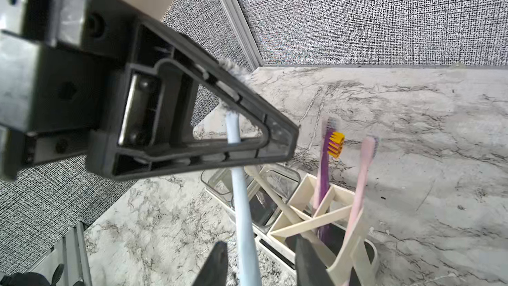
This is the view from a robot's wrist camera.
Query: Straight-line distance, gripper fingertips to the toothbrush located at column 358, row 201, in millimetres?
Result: approximately 152 mm
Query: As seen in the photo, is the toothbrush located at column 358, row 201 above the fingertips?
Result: yes
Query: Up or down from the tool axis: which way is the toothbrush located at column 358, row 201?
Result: down
